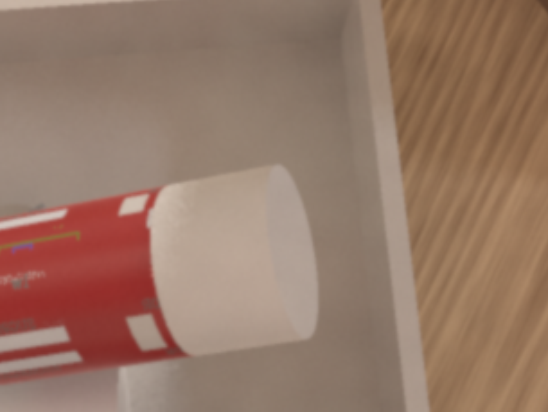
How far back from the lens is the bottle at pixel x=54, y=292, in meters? 0.353 m.
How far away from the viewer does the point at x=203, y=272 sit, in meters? 0.340 m.
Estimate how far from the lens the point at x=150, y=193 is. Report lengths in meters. 0.364 m.
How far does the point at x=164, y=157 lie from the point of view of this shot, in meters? 0.490 m.
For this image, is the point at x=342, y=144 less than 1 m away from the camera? Yes.
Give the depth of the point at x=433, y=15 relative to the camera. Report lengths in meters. 0.509 m.
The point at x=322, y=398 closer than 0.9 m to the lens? Yes.
